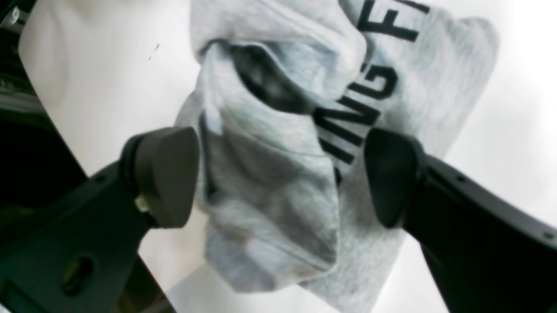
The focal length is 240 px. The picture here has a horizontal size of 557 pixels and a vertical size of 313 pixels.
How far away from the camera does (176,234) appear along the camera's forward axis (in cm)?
24.1

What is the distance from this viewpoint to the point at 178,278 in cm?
23.5

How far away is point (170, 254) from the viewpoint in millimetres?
242
